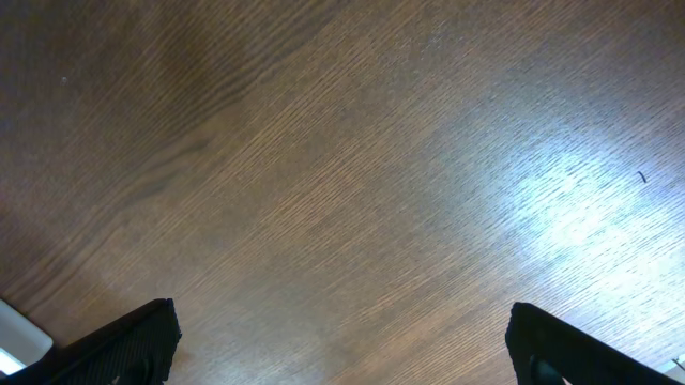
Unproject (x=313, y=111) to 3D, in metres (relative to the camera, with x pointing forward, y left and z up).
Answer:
(0.241, 0.018, 0.055)

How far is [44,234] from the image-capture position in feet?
0.932

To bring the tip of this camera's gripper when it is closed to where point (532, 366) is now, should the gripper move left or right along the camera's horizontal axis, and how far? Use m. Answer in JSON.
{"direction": "right", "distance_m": 0.047}

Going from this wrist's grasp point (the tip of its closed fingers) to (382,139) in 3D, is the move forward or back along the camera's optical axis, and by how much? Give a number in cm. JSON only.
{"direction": "forward", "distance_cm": 15.0}

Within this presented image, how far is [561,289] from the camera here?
0.272 metres

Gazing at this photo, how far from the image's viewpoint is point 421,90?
233mm

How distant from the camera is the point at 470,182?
250 mm

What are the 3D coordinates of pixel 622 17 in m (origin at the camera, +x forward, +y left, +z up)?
(0.213, -0.175, 0.107)

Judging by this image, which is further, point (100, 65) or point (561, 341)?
point (100, 65)

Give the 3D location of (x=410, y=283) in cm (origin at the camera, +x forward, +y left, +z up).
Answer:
(27.9, -5.7, -7.5)

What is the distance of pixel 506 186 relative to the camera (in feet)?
0.820

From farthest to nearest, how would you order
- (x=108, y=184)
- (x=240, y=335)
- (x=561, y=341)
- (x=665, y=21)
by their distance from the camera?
(x=240, y=335)
(x=108, y=184)
(x=665, y=21)
(x=561, y=341)

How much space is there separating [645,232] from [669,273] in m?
0.042

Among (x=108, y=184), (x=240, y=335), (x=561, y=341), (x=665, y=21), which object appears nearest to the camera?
(x=561, y=341)

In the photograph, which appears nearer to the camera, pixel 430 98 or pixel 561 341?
pixel 561 341

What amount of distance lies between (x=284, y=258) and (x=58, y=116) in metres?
0.197

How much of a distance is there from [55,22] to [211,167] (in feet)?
0.456

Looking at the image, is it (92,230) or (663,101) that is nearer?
(663,101)

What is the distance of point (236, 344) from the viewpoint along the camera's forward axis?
0.307 m

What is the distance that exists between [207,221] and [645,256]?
0.336m

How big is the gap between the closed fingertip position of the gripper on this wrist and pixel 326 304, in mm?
203

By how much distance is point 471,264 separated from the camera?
0.270 metres

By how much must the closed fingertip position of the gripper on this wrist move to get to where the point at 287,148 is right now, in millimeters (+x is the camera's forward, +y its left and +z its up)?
(155, 37, 66)

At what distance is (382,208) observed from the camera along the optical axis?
260mm

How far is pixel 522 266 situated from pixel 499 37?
16.9cm

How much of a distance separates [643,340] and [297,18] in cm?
36.7

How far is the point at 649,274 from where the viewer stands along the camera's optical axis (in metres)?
0.264
